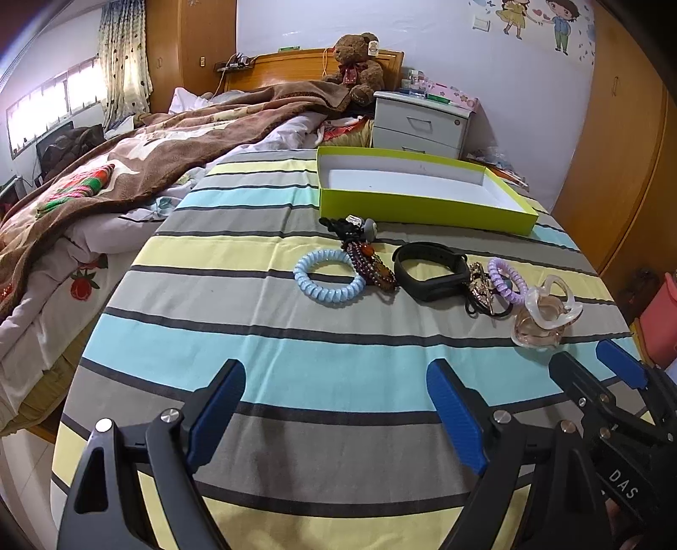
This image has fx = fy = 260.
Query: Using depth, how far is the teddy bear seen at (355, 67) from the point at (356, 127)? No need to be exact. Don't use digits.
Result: Thirty-eight centimetres.
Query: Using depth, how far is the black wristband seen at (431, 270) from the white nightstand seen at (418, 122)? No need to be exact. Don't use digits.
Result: Ninety-six centimetres.
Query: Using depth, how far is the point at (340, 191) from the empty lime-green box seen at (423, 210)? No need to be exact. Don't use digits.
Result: Nine centimetres.
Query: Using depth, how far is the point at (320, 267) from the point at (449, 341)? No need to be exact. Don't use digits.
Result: Eleven centimetres.
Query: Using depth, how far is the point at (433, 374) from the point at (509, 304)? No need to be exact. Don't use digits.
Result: Thirteen centimetres.
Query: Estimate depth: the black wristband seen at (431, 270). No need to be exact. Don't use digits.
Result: Twenty-one centimetres.
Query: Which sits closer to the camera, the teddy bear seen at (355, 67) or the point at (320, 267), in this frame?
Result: The point at (320, 267).
